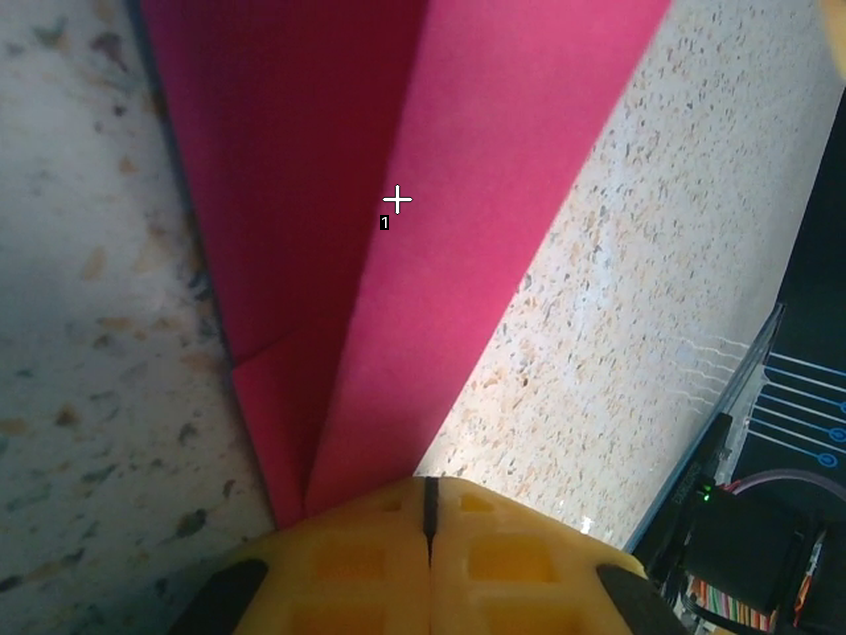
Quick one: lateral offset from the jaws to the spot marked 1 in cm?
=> Left: 0.3 centimetres
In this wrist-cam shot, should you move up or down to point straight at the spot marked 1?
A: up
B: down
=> A
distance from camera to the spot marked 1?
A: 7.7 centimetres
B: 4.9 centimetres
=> B
